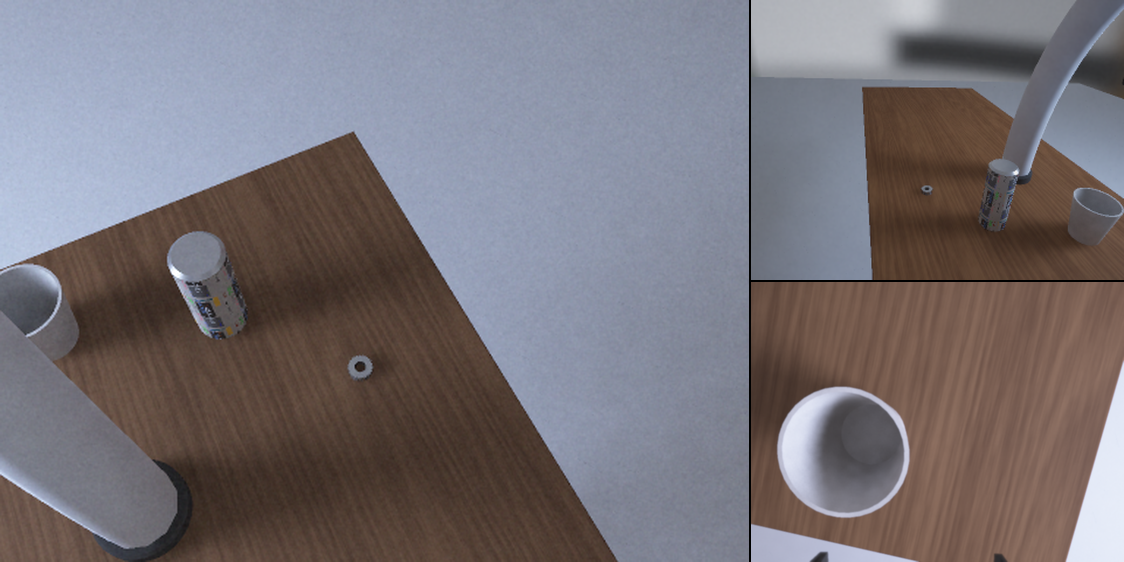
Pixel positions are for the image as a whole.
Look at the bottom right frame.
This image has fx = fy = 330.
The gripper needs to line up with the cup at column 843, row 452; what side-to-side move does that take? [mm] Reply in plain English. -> In the left-right direction, the cup at column 843, row 452 is displaced from the claw by 71 mm to the left.
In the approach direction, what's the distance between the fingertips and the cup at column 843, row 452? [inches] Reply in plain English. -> The forward offset of the cup at column 843, row 452 from the gripper's fingertips along the gripper's axis is 6 in.
